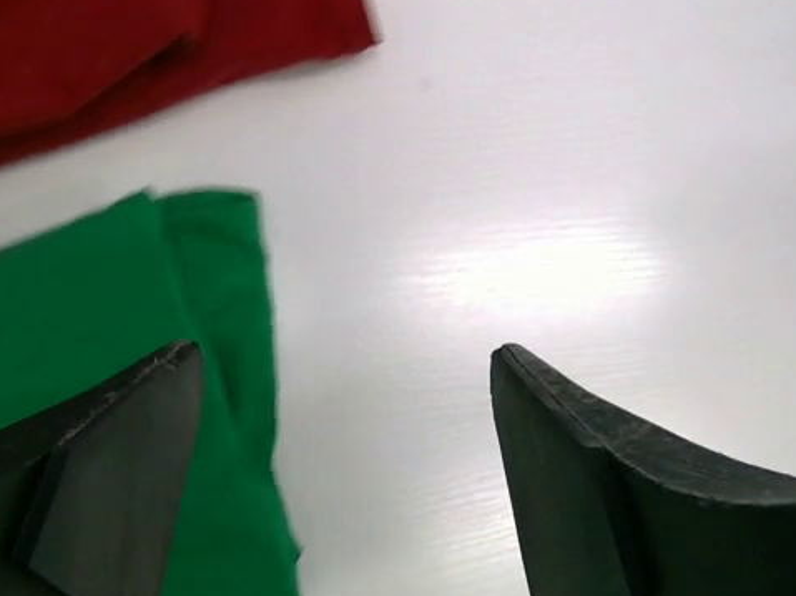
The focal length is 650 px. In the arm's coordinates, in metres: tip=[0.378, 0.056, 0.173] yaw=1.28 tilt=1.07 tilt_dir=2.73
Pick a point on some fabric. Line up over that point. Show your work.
Fabric: pixel (22, 14)
Where the gripper would land: (285, 370)
Error right in the picture ≈ -0.115 m
Error up in the picture ≈ 0.146 m
Picture right, in the arm's axes = (cos(yaw), sin(yaw)) = (cos(1.28), sin(1.28)) = (0.287, 0.958)
Picture up, in the arm's axes = (-sin(yaw), cos(yaw)) = (-0.958, 0.287)
Move = error right * picture right + error up * picture up = -0.115 * (0.287, 0.958) + 0.146 * (-0.958, 0.287) = (-0.173, -0.068) m
Goal = tip + move = (0.378, 0.056) + (-0.173, -0.068) = (0.205, -0.012) m
Length of the move = sqrt((-0.173)^2 + (-0.068)^2) = 0.186 m
Already lined up (within 0.02 m)? 0.186 >= 0.02, so no
